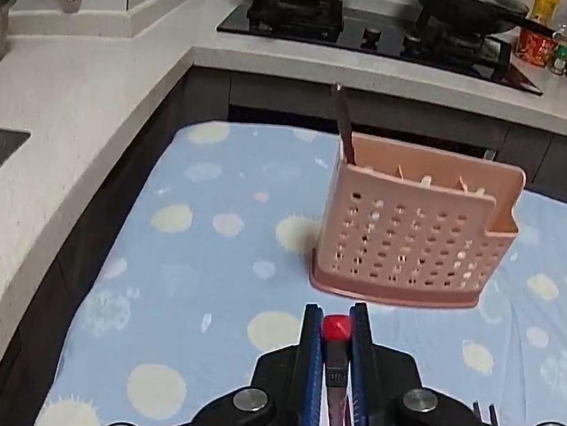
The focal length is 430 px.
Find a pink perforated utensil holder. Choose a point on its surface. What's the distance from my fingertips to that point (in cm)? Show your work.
Where the fingertips would meet: at (335, 315), depth ≈ 13.1 cm
Pink perforated utensil holder: at (415, 233), depth ≈ 37.5 cm
Forward = object depth - fingertip depth = 37.5 - 13.1 = 24.4 cm
Right of the fingertips ≈ 7.0 cm
Down from the fingertips ≈ -0.8 cm
Total distance = √(forward² + right² + down²) = √(24.4² + 7.0² + (-0.8)²) = 25.4 cm
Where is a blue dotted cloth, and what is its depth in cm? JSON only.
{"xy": [209, 254], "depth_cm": 42.9}
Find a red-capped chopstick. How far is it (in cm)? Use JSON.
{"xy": [335, 329], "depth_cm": 12.0}
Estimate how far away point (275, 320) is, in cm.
38.5
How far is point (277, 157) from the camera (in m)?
0.584
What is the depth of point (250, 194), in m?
0.518
